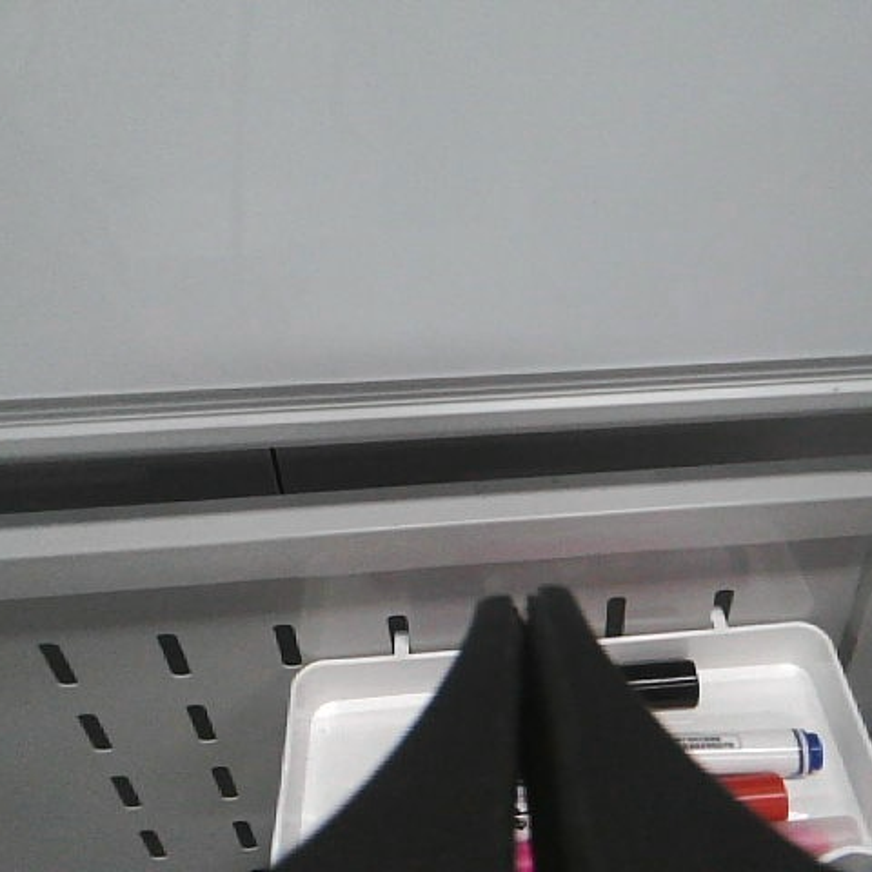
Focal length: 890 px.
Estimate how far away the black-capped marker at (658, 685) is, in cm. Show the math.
Real span ~ 1.8 cm
Edge pixels: (657, 662), (661, 709)
Span in pixels = sqrt((661 - 657)**2 + (709 - 662)**2) = 47 px
Distance from the camera = focal length * real span / span in pixels = 890 * 1.8 / 47 = 34.1 cm
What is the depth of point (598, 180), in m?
0.250
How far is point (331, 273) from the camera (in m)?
0.258
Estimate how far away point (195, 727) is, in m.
0.363
